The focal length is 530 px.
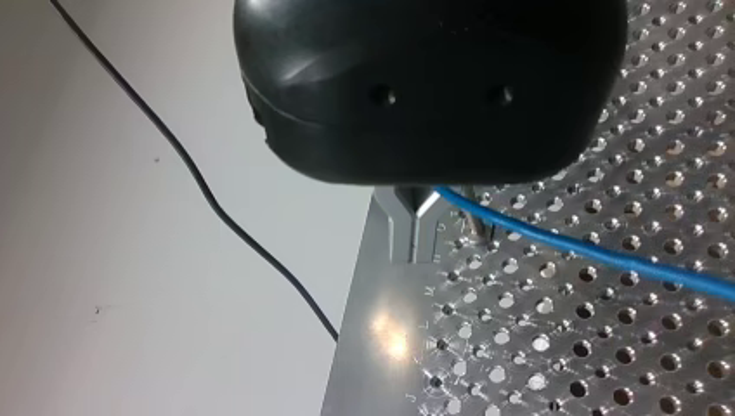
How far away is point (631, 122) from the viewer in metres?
0.31

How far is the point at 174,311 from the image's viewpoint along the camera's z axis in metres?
1.11

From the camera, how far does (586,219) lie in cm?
29.5

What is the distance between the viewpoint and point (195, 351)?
3.493ft

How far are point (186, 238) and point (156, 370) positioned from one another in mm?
282

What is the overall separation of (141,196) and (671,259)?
121.8 centimetres

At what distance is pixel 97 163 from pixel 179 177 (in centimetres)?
27.5

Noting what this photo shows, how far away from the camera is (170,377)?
1.07 meters

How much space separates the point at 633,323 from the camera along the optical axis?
0.27 m

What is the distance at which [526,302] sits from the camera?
11.33 inches

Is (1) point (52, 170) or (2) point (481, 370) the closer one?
(2) point (481, 370)

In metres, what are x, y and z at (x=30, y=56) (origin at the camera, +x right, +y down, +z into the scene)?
(-1.054, -0.517, 1.618)

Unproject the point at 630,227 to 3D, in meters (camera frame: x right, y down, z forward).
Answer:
(0.139, 0.002, 0.287)

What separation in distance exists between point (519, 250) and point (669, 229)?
0.08 m

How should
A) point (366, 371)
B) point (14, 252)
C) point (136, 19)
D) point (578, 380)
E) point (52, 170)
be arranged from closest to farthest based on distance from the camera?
point (578, 380), point (366, 371), point (14, 252), point (52, 170), point (136, 19)

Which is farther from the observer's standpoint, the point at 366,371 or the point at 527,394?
the point at 366,371

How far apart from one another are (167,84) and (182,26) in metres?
0.19

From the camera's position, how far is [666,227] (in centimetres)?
28.1

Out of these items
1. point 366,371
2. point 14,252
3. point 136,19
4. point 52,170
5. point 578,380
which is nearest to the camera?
point 578,380

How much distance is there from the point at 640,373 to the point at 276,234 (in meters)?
0.88

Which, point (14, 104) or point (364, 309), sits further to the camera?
point (14, 104)

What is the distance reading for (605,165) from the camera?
0.30 meters

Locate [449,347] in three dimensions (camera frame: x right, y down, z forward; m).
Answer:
(0.042, 0.068, 0.291)
